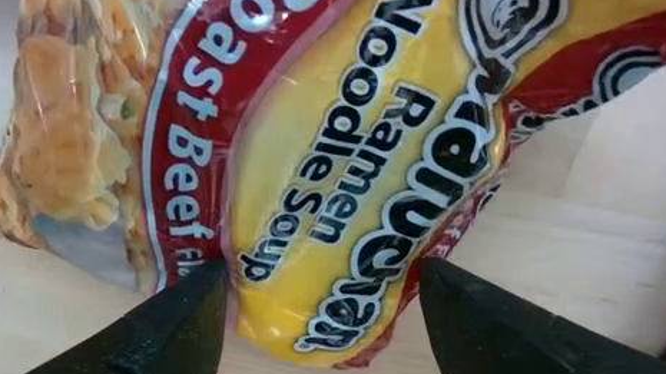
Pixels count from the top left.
what depth is the point at <174, 364> at
(A) 66 mm
(B) 35 mm
(C) 19 mm
-> A
dist the point at <616, 234> to the point at <225, 118>?
(A) 104 mm
(B) 190 mm
(C) 348 mm
(D) 637 mm
-> A
Depth to the point at <225, 118>, please.
(A) 89 mm
(B) 19 mm
(C) 41 mm
-> A
